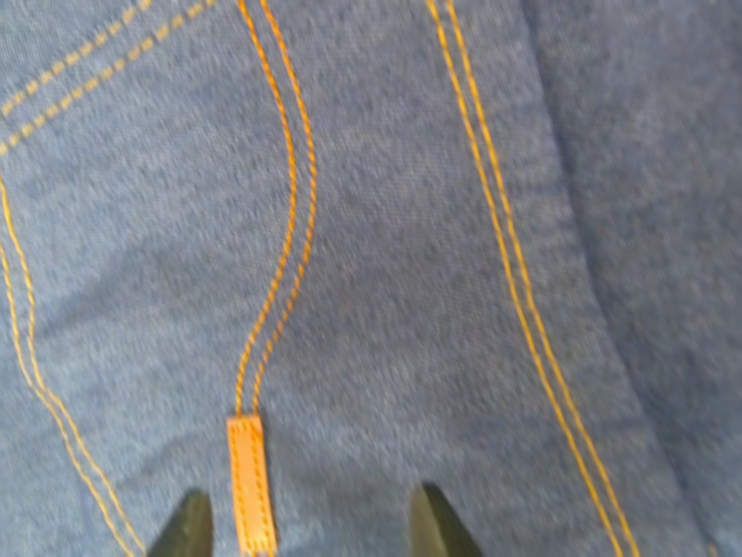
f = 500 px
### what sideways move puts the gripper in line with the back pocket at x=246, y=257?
Left: 1.3 cm

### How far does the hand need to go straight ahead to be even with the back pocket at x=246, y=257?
4.0 cm

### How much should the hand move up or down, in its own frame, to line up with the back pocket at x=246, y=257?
Up: 3.0 cm

